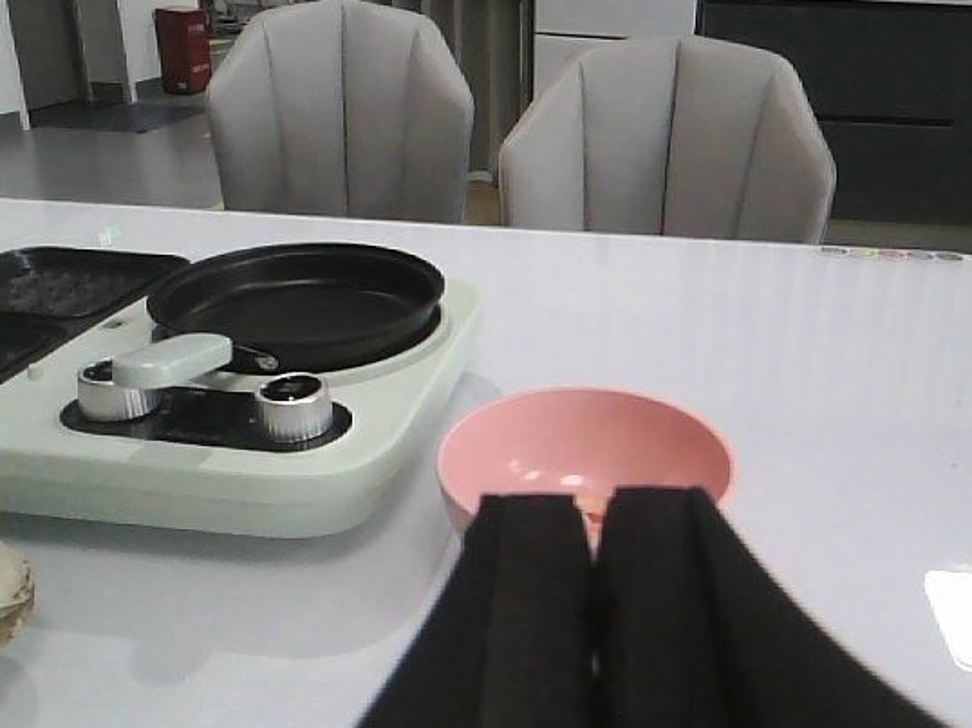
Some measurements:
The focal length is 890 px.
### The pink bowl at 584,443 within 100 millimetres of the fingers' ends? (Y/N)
N

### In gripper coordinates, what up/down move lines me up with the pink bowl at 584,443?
down by 143 millimetres

